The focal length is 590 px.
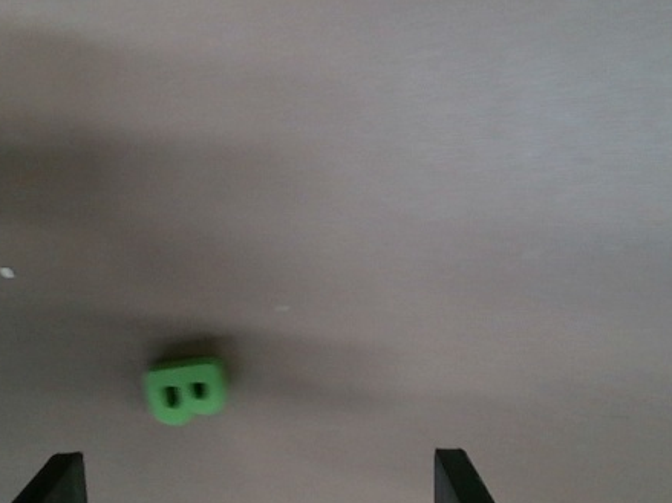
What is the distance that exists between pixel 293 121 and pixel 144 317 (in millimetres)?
101

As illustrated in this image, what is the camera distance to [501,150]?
23.5cm

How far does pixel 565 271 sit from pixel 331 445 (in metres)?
0.121

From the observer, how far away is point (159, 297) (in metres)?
0.241

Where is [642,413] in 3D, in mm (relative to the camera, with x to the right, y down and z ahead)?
(129, 68, 257)

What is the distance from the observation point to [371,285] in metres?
0.243

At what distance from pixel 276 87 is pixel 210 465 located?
0.532 feet

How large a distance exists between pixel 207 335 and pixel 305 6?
0.447 feet

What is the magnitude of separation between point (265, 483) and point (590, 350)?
0.149m

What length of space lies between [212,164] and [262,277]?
5.0 cm

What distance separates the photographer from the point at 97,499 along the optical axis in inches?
10.11

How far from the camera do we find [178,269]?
0.783 feet

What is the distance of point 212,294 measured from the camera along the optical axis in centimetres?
24.1

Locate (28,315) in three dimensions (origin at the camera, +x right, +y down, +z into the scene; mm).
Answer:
(-129, 27, 240)

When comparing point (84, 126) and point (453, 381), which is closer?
point (84, 126)

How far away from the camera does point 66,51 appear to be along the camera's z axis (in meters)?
0.221

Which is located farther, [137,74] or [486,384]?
[486,384]

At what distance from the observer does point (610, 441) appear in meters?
0.259

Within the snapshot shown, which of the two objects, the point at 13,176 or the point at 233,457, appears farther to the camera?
the point at 233,457

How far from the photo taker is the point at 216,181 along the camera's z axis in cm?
23.3

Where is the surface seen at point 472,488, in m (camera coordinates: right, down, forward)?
(0.029, 0.050, 0.128)
